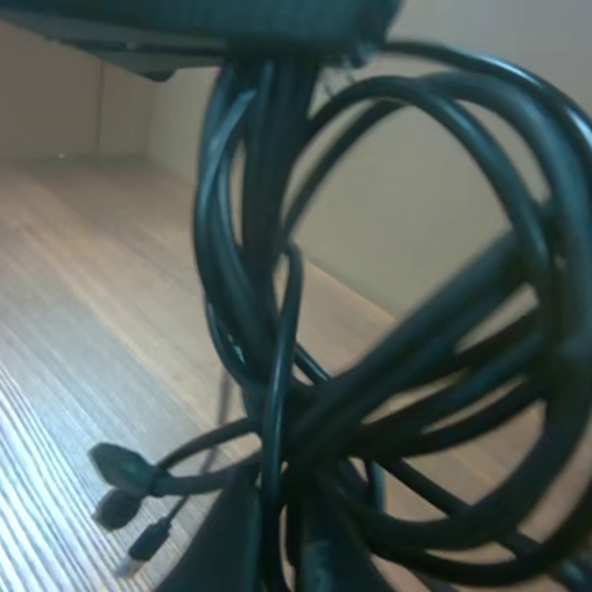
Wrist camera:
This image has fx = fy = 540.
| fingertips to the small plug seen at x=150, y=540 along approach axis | 21.7 centimetres |
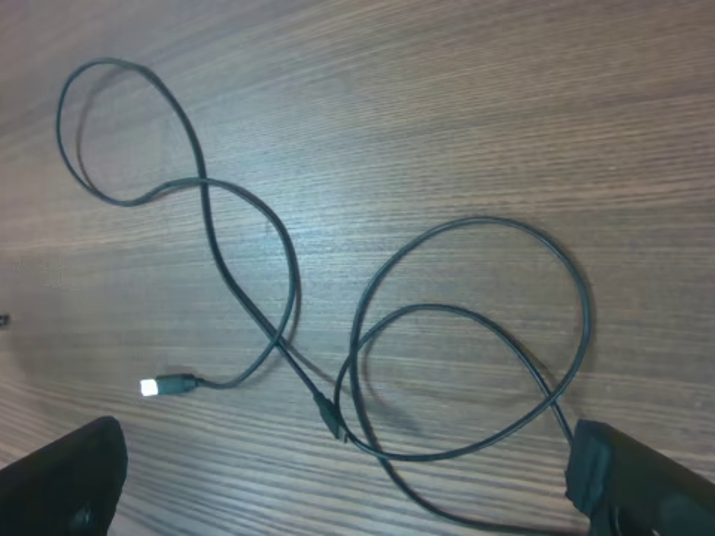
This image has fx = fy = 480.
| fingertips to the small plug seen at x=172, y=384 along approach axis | 22.7 centimetres |
